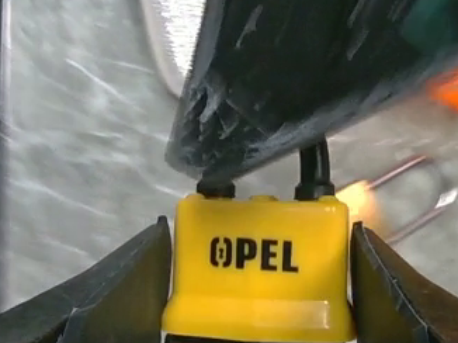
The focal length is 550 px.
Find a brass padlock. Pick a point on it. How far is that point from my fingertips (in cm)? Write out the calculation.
Where the fingertips would meet: at (258, 238), depth ≈ 14.9 cm
Brass padlock: at (357, 194), depth ≈ 36.0 cm
Ahead = object depth - fingertip depth = 36.0 - 14.9 = 21.1 cm
Right of the fingertips ≈ 5.6 cm
Down from the fingertips ≈ -0.2 cm
Distance = √(ahead² + right² + down²) = √(21.1² + 5.6² + (-0.2)²) = 21.8 cm
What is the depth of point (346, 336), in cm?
12.9
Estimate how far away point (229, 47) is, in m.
0.090
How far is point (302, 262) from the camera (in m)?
0.134
